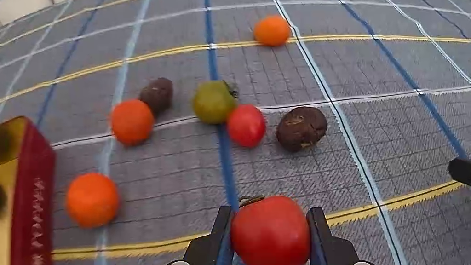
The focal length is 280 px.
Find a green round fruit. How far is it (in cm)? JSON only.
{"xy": [213, 102], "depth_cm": 21.4}
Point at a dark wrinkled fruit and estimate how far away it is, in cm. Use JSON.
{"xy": [302, 127], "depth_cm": 20.3}
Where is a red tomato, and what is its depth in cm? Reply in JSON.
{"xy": [269, 233], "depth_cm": 9.6}
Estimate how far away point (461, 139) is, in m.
0.232
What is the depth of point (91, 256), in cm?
15.9
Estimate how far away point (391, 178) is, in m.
0.206
